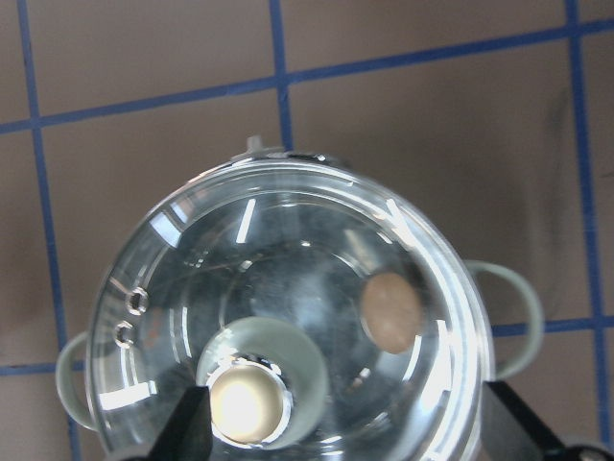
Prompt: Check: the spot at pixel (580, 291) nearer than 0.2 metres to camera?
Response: no

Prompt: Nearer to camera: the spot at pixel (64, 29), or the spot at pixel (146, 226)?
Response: the spot at pixel (146, 226)

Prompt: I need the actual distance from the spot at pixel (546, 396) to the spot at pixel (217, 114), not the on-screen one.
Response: approx. 0.368 metres

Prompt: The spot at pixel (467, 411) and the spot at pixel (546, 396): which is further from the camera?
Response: the spot at pixel (546, 396)

